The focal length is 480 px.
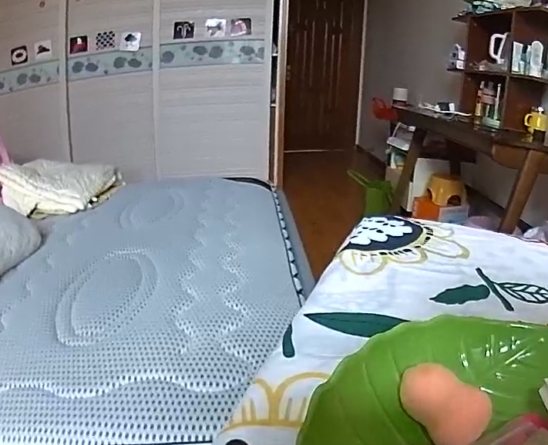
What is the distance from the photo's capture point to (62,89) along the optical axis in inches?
121.45

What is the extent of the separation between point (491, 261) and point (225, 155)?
116.30 inches

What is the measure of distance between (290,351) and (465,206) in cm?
228.0

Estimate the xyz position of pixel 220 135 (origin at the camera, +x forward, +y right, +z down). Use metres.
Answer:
(3.280, -0.376, -0.618)

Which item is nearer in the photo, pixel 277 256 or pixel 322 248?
pixel 277 256

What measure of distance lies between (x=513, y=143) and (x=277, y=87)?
2050 millimetres

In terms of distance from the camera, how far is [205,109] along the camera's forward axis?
10.586 feet

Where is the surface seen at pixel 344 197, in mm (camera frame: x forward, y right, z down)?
(3380, 493, -188)

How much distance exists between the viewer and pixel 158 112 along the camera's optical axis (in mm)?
3213

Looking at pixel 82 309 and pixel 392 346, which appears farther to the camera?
pixel 82 309

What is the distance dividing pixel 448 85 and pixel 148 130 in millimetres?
2016

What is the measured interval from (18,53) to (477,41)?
293.5 cm

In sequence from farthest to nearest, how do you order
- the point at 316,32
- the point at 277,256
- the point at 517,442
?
the point at 316,32 > the point at 277,256 > the point at 517,442

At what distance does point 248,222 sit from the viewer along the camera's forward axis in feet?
5.375

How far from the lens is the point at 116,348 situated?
890mm

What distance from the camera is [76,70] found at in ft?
10.061

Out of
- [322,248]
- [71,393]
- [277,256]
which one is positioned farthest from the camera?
[322,248]

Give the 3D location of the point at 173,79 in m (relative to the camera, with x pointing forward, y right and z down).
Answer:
(3.155, -0.697, -1.014)

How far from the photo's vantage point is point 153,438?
26.15 inches

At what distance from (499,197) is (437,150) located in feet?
1.732

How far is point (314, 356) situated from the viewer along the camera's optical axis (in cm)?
31.6

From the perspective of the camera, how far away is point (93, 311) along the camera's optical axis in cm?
103.3

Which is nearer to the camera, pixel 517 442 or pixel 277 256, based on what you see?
pixel 517 442
